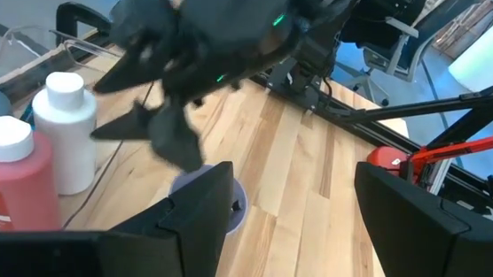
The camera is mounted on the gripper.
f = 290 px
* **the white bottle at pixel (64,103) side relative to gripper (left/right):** Left.
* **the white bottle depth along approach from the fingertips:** 13.7 cm.
